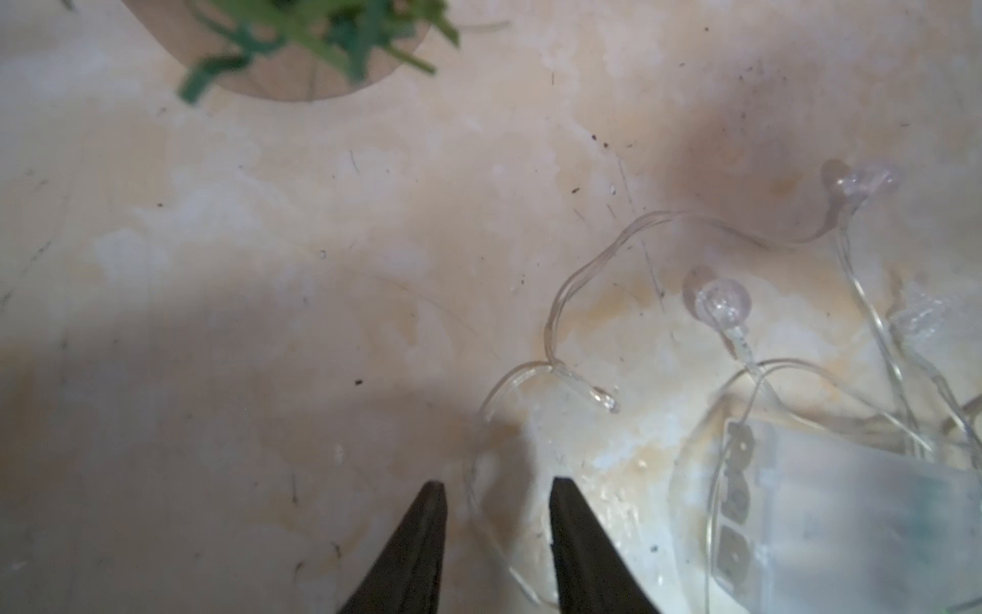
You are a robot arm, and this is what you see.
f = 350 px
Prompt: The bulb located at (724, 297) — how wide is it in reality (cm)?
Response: Around 2.0 cm, I'd say.

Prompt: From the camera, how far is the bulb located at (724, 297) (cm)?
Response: Looks like 13.0 cm.

